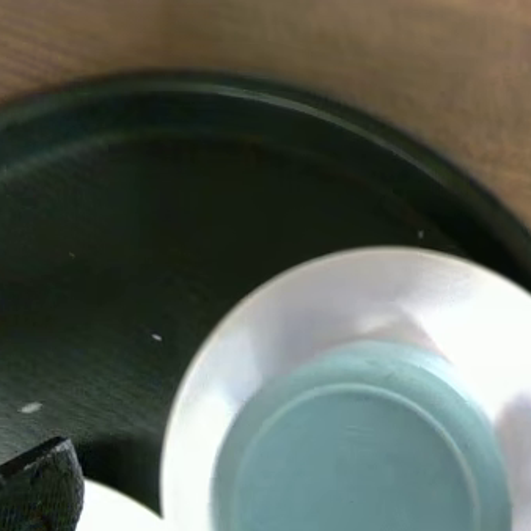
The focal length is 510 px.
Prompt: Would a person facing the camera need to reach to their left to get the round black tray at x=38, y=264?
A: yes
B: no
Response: B

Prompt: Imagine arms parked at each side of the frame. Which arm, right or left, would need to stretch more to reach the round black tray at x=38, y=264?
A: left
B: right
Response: B

